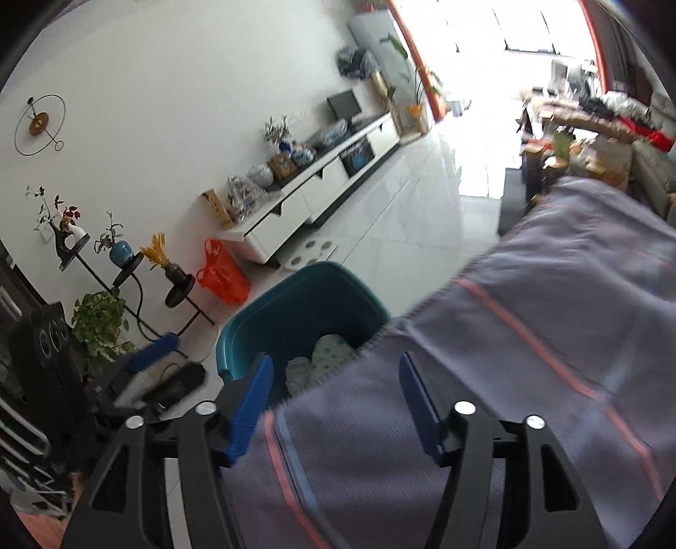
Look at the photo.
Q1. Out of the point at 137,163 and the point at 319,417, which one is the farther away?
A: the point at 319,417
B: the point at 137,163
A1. B

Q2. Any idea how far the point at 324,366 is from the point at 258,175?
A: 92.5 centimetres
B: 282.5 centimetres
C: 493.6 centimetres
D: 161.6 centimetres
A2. D

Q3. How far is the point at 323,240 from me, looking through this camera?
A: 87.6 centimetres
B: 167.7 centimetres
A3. B

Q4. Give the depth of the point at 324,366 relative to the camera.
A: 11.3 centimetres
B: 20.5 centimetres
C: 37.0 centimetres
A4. C

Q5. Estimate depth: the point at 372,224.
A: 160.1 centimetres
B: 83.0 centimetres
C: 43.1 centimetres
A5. A

